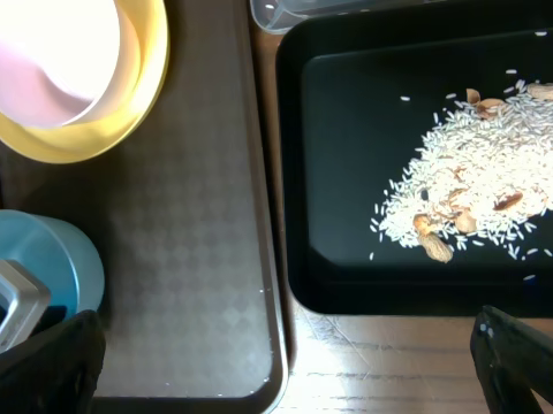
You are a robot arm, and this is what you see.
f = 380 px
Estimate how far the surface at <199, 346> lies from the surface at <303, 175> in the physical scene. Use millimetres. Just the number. 162
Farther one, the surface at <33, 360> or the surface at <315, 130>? surface at <315, 130>
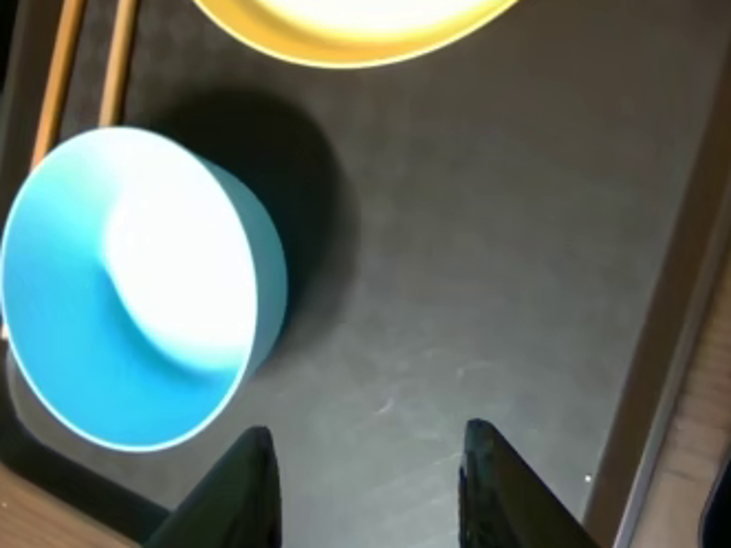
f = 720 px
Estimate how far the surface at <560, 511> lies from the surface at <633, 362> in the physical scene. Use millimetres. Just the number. 182
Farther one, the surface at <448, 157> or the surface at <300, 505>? surface at <300, 505>
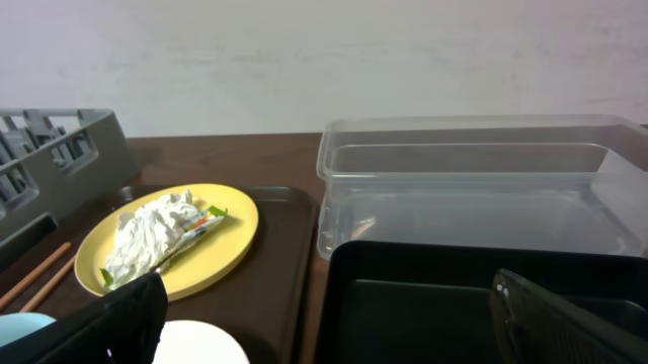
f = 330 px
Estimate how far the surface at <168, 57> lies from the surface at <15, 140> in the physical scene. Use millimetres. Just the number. 282
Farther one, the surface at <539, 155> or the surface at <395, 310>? surface at <539, 155>
